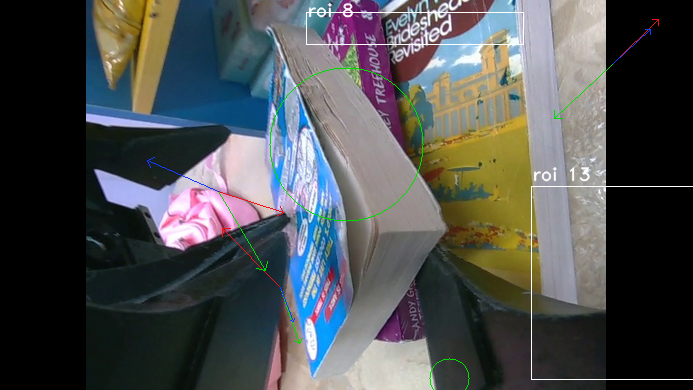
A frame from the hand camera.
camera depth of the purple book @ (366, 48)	18.5 cm
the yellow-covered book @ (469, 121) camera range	15.5 cm
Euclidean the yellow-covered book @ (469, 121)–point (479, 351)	11.4 cm
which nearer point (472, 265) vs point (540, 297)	point (540, 297)
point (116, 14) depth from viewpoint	21.4 cm
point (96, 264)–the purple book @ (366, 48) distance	19.6 cm
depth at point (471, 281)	8.5 cm
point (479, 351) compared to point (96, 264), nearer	point (479, 351)
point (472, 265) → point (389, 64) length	13.5 cm
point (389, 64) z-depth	19.0 cm
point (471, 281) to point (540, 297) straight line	1.7 cm
